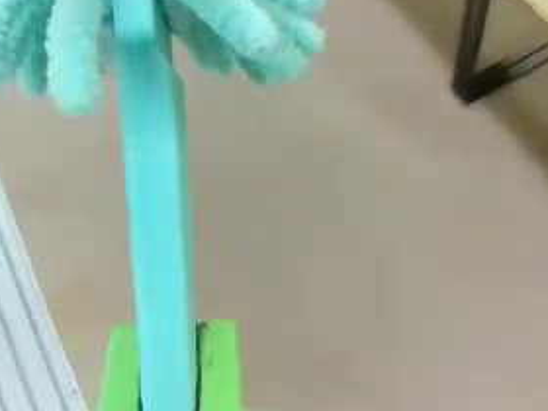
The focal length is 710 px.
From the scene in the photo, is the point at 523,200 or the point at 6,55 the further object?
the point at 523,200

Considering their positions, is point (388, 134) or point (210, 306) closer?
point (210, 306)

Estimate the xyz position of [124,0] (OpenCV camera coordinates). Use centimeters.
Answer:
(-2.1, -2.9, 9.5)

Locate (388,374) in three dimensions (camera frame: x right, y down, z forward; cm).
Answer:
(8.7, 12.5, 51.7)

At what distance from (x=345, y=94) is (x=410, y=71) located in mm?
68

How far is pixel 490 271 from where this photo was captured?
0.55 metres

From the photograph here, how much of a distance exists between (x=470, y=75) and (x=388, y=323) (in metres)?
0.23

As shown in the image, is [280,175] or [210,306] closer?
[210,306]

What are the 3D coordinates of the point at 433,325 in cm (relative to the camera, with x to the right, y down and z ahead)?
(12.4, 9.2, 53.3)

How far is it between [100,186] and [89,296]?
0.10m

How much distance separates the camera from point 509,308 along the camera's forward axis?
0.53m

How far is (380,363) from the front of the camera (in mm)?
523

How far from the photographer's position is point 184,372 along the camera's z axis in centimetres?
11.3

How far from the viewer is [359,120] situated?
0.63 metres

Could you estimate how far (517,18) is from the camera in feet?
2.21

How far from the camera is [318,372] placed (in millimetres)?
522

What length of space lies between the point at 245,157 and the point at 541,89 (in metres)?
0.28

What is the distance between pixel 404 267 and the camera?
1.833ft

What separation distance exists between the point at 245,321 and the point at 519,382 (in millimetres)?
217

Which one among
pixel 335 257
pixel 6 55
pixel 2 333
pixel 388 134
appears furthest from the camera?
pixel 2 333

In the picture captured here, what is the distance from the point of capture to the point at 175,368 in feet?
0.37

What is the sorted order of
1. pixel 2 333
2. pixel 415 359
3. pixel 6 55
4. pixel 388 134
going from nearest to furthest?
pixel 6 55
pixel 415 359
pixel 388 134
pixel 2 333

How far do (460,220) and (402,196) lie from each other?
0.05m
